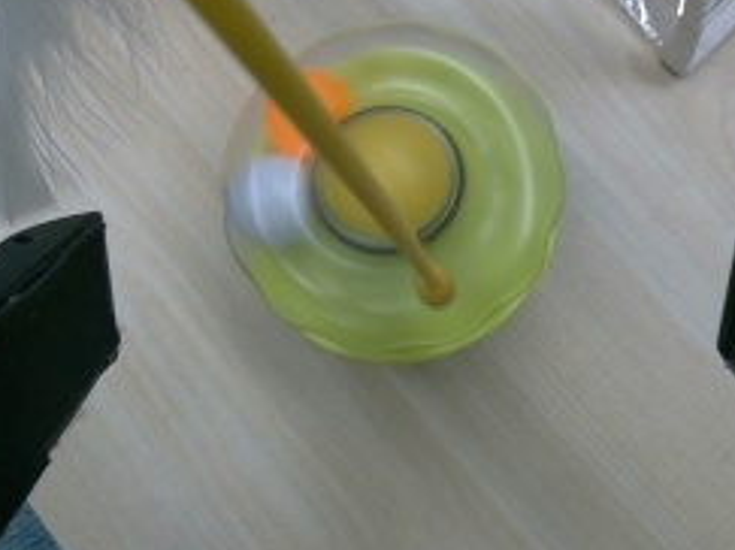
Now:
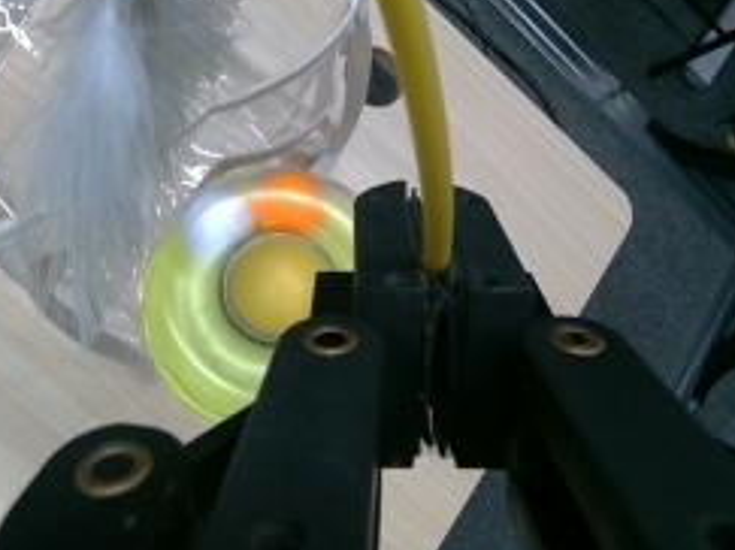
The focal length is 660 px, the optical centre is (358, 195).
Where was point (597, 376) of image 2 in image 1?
on the gripper
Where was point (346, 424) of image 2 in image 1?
on the gripper
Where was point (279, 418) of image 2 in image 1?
on the gripper
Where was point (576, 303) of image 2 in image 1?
out of view
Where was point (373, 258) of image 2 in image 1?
on the gripper
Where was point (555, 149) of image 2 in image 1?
out of view
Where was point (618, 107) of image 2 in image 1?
out of view
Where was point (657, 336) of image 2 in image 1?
out of view
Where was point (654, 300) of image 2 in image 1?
out of view
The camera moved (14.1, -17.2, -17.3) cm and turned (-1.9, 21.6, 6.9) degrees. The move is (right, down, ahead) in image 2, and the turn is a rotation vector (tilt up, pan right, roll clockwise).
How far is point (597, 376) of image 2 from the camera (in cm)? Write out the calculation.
In image 1: it moves with the camera, so can't triangulate
Depth by eye ≈ 6.6 cm
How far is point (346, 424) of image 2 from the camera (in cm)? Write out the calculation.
In image 1: it moves with the camera, so can't triangulate
Depth by eye ≈ 6.0 cm
